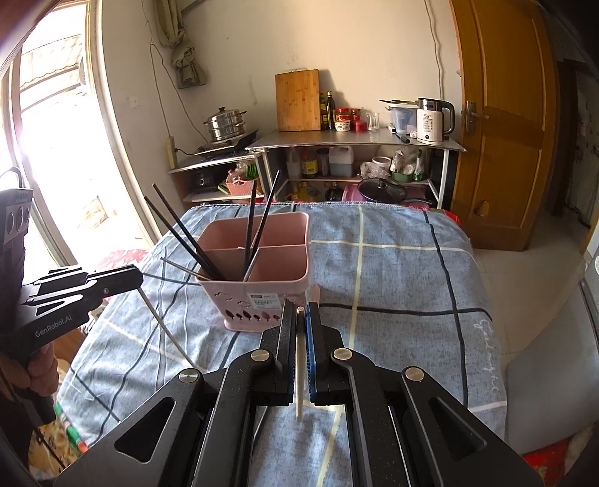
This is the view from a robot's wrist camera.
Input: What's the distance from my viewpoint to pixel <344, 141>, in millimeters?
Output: 1104 mm
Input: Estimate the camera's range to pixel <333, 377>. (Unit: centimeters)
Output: 7.2 cm
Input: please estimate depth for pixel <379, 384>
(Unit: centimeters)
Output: 6.2 cm
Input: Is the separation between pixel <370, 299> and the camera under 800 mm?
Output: yep
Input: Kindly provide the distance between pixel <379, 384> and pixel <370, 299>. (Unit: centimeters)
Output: 29.5 cm
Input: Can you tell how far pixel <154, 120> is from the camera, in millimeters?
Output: 1155 mm
